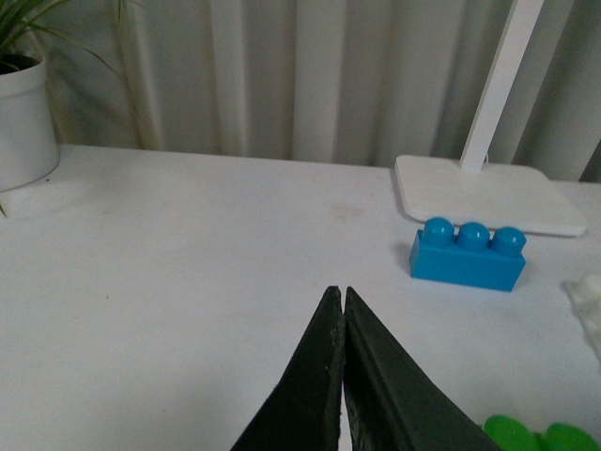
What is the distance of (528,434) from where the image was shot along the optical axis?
19.9 cm

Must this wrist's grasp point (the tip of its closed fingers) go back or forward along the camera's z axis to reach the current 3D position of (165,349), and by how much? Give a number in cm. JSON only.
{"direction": "forward", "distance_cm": 18.7}

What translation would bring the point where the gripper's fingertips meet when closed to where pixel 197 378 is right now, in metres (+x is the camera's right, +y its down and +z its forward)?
(-0.084, 0.088, 0.168)

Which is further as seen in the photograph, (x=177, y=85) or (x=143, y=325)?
(x=177, y=85)

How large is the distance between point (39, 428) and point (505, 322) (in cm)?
36.0

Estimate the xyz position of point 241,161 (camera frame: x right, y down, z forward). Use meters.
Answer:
(-0.091, -0.109, 0.586)

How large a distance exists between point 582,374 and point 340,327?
31.1 cm

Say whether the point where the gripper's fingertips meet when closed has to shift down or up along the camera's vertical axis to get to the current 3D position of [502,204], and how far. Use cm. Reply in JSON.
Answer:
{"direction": "up", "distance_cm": 5.2}

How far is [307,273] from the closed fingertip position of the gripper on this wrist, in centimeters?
26.6

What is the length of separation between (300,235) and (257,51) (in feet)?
1.000

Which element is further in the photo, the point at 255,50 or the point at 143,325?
the point at 255,50

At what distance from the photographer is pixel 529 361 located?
296 mm

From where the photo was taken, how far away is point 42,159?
0.487m

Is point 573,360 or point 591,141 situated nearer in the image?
point 573,360

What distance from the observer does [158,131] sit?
616mm

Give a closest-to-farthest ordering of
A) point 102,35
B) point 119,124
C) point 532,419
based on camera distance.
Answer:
point 532,419 → point 102,35 → point 119,124

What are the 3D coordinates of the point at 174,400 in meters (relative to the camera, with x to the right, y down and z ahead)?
(-0.086, 0.116, 0.255)

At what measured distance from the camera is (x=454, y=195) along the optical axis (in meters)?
0.479

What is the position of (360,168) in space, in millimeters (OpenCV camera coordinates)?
(93, -97, 583)

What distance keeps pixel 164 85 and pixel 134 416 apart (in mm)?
496

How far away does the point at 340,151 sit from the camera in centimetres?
62.9

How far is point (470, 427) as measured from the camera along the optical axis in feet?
0.193

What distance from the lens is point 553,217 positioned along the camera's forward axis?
1.480ft

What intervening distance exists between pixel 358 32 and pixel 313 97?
108 mm

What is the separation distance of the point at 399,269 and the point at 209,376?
0.684ft

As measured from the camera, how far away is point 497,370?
0.941ft

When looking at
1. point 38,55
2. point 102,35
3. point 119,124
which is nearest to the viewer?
point 38,55
